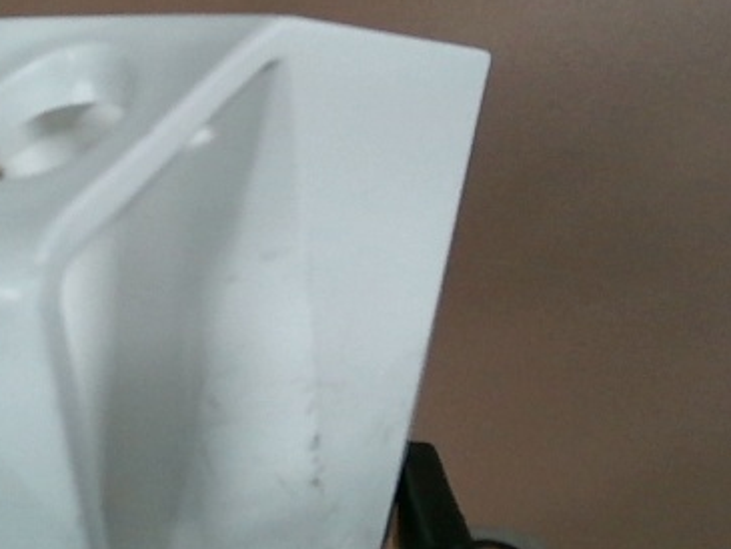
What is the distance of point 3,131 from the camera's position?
0.084m

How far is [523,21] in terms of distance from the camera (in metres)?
0.383

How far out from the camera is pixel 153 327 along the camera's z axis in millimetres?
103

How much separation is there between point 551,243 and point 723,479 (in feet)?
0.476

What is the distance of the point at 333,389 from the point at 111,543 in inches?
1.58

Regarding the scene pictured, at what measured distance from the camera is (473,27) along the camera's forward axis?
38.1 cm

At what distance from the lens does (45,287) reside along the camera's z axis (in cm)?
7.1

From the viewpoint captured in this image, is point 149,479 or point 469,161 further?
point 469,161

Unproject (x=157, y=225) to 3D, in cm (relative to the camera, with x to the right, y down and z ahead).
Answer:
(-2.7, -0.6, 9.7)

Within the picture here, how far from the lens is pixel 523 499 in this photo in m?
0.407

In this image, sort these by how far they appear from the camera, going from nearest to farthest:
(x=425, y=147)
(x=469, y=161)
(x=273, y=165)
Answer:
(x=273, y=165) → (x=425, y=147) → (x=469, y=161)

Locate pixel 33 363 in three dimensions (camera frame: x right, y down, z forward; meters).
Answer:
(-0.033, 0.009, 0.074)

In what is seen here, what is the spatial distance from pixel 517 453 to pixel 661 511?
0.253ft

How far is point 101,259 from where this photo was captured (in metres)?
0.093

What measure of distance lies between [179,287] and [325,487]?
4.4 cm

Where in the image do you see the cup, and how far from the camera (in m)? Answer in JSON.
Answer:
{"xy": [199, 341], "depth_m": 0.110}

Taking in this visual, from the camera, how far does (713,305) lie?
407 mm

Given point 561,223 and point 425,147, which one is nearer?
point 425,147
